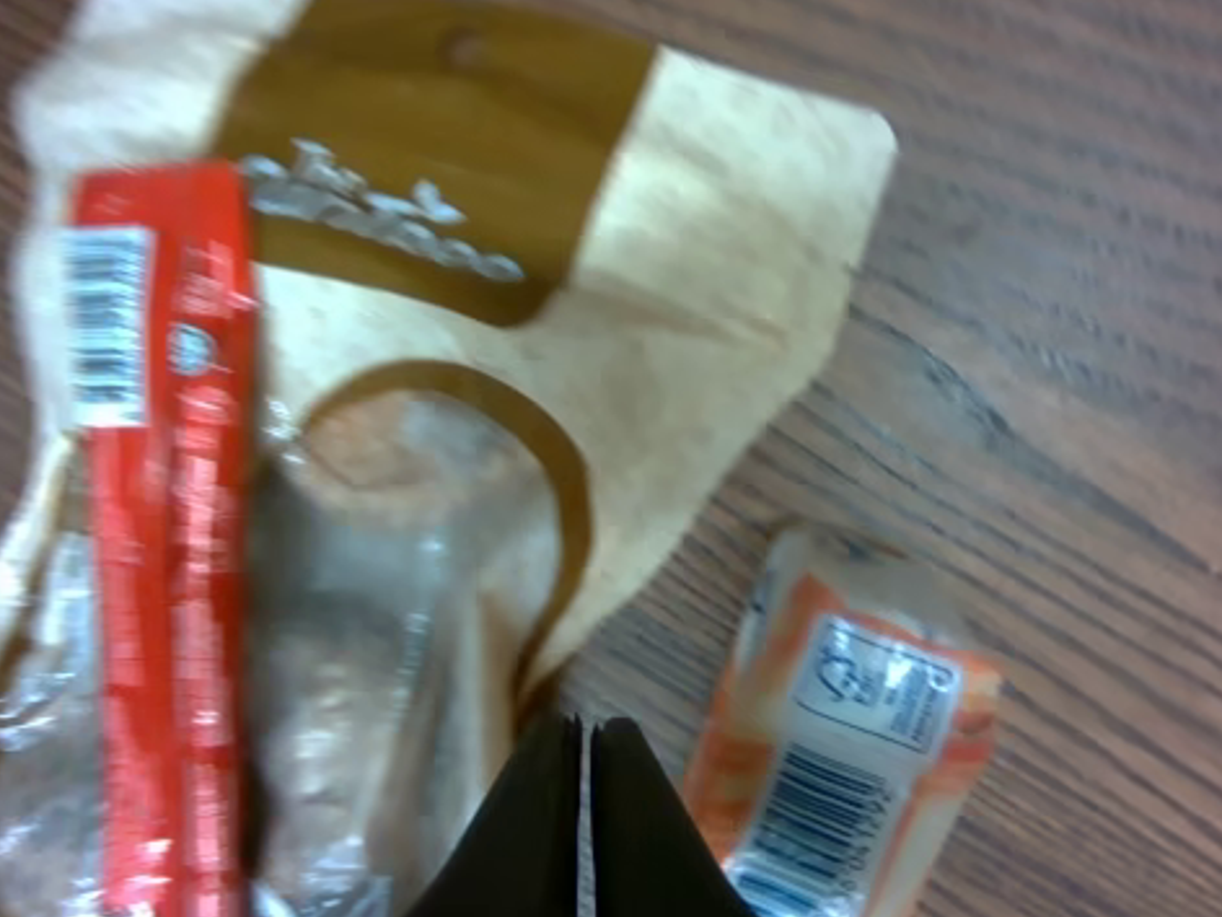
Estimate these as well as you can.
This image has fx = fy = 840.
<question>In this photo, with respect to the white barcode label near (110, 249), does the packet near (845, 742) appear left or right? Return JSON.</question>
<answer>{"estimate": "right"}</answer>
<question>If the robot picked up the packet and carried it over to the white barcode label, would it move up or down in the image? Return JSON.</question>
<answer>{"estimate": "up"}</answer>
